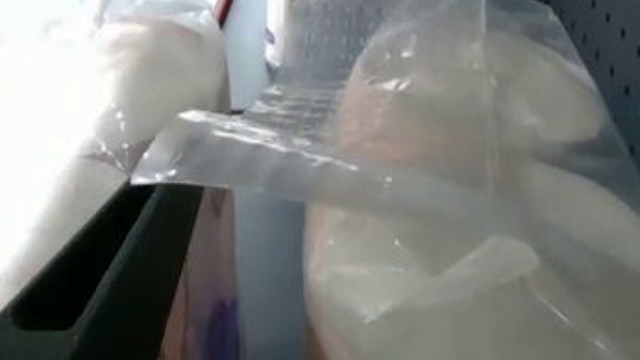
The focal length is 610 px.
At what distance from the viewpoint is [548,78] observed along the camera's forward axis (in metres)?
0.173

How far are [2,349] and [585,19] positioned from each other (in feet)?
1.300

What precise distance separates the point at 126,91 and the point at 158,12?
1.73 inches

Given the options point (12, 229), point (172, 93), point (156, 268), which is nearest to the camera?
point (156, 268)

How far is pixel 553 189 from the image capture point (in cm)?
13.4

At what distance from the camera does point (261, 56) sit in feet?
1.952

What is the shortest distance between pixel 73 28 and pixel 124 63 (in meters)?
0.024

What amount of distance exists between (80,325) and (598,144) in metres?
0.126

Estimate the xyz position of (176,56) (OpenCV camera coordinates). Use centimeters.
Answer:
(-4.3, -3.8, 19.2)

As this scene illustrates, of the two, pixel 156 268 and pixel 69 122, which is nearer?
pixel 156 268

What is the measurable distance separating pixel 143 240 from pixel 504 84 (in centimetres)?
11.4

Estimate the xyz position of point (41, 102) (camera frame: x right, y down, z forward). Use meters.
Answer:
(-0.071, -0.020, 0.164)

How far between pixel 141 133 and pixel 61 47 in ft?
0.138

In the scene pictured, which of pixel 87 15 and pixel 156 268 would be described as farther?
pixel 87 15

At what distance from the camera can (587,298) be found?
10.8 centimetres

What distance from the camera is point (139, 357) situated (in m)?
0.096

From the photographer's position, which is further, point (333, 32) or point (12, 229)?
point (333, 32)

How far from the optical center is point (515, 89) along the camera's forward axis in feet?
0.551

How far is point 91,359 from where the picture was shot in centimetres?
8.1

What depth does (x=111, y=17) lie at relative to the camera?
0.195 metres

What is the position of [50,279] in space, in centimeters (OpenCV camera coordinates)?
(-3.7, 1.4, 8.9)

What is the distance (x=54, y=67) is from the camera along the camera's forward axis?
175mm

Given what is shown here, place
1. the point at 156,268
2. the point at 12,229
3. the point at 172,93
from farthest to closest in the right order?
the point at 172,93, the point at 12,229, the point at 156,268
